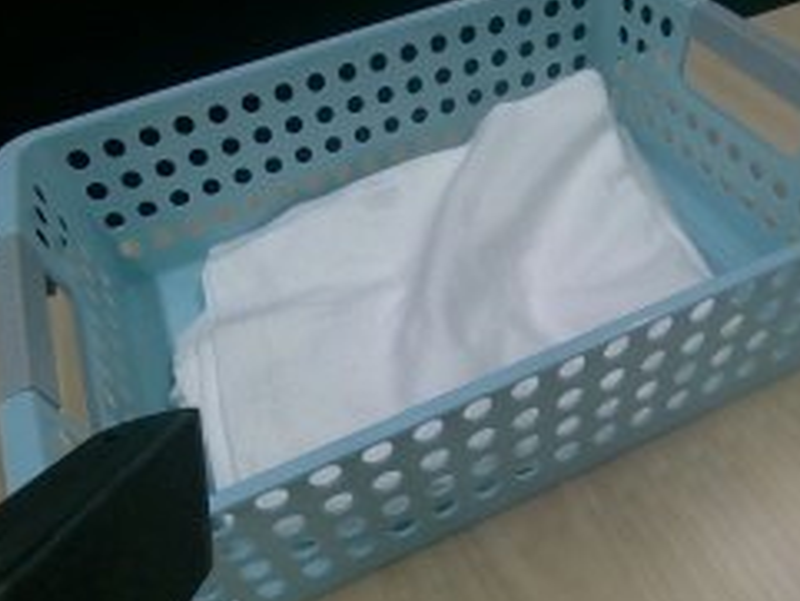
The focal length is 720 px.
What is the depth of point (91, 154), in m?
0.300
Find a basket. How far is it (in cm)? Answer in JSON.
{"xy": [137, 184], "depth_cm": 32.1}
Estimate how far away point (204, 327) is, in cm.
30.2
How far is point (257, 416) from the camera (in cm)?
26.4
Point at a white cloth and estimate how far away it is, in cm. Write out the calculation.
Location: (419, 277)
Edges: (177, 378), (649, 172)
Span in the image = sqrt((649 - 177)^2 + (378 - 172)^2) = 515 px
Actual span: about 23.1 cm
Depth = focal length * actual span / span in the image = 720 * 23.1 / 515 = 32.3 cm
